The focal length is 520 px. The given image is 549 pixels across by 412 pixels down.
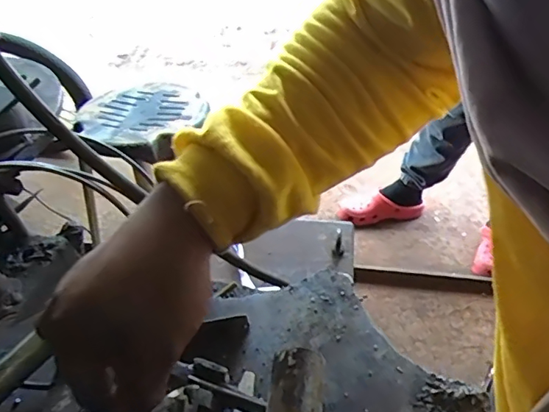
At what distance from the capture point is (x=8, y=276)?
48.2 cm

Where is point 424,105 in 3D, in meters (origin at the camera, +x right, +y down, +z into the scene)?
(0.099, -0.066, 0.341)

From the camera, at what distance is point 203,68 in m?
2.491

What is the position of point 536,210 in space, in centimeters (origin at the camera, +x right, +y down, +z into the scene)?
(8.3, 0.2, 16.4)

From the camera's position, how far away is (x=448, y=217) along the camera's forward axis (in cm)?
157.5

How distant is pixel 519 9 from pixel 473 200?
1568mm

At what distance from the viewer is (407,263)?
4.747 ft

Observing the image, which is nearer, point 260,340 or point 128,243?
point 128,243

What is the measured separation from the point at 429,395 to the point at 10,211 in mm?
400

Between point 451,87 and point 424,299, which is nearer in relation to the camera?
point 451,87

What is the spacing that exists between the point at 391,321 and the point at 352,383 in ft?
3.351

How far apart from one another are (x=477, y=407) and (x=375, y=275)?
43.04 inches

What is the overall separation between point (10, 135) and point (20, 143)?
0.015m

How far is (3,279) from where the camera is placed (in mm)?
461

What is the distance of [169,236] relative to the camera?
275 millimetres

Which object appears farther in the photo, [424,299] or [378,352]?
[424,299]

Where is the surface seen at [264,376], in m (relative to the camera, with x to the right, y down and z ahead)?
(-0.007, 0.119, 0.362)

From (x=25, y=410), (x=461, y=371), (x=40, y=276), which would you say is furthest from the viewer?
(x=461, y=371)

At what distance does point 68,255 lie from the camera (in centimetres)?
50.4

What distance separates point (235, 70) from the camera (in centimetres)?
243.8

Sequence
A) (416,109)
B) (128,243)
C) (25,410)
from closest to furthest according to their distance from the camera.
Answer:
(128,243) < (416,109) < (25,410)

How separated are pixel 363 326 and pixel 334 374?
0.142ft

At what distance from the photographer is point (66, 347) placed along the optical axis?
0.275m
